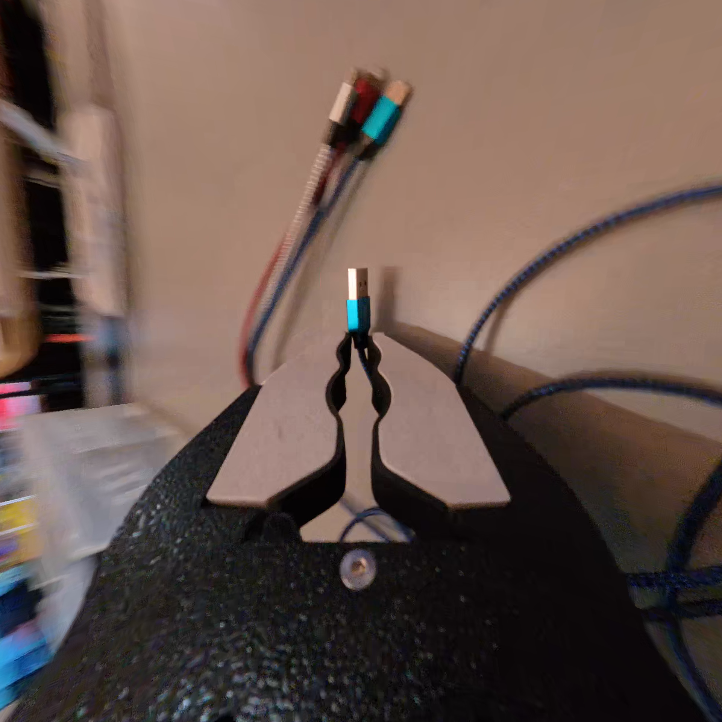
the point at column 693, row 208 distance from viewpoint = 0.08 m.
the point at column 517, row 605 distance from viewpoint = 0.04 m.
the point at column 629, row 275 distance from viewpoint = 0.09 m.
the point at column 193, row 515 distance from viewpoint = 0.06 m.
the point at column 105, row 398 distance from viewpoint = 0.47 m.
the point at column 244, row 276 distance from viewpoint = 0.21 m.
